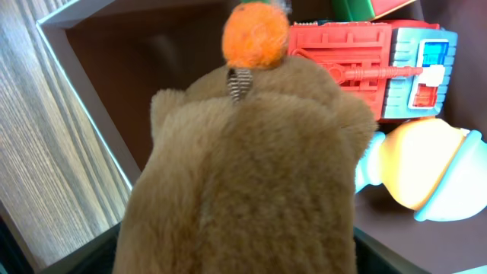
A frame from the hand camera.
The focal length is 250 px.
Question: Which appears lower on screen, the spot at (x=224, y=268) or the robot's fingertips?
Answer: the spot at (x=224, y=268)

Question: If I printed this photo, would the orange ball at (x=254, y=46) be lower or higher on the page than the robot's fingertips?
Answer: higher

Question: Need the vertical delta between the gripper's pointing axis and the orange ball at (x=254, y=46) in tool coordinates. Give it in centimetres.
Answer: up by 6.5 centimeters

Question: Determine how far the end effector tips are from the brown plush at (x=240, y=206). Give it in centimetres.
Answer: 3.6 centimeters

